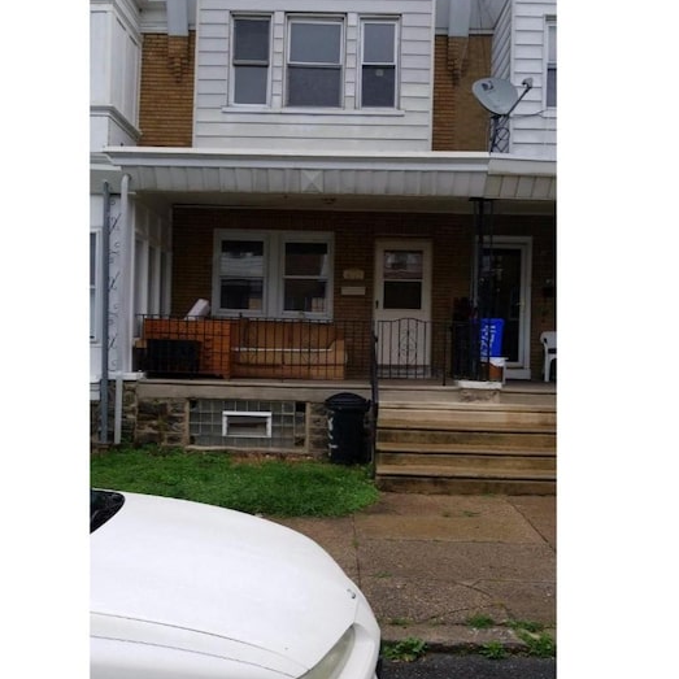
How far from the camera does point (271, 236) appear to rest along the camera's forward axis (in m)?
10.7

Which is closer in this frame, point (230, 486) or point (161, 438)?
point (230, 486)

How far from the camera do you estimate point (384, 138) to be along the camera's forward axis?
10.3 metres

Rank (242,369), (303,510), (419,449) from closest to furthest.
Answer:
(303,510) → (419,449) → (242,369)

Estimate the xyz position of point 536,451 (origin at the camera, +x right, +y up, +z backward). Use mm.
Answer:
(2065, -1169, -7411)

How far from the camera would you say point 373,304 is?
10.8 m

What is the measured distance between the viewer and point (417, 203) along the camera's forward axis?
9.96 meters

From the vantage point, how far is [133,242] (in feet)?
28.1

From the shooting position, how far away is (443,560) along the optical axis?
5161 mm

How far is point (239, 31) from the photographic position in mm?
10479

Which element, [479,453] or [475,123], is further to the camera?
[475,123]

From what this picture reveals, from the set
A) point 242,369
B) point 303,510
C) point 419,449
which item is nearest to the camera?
point 303,510

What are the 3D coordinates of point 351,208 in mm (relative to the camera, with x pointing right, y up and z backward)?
(172, 1956, -10489)

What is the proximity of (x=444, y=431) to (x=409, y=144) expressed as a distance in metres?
4.74

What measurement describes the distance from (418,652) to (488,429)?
404 cm

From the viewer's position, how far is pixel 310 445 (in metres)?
8.53

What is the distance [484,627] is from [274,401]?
4.89 metres

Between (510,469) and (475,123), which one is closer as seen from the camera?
(510,469)

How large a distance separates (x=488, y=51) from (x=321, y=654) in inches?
417

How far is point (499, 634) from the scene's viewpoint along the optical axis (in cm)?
402

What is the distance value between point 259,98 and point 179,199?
76.3 inches

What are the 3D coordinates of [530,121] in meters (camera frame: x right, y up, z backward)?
(2.67, 3.06, -9.91)

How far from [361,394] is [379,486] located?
1.77 metres
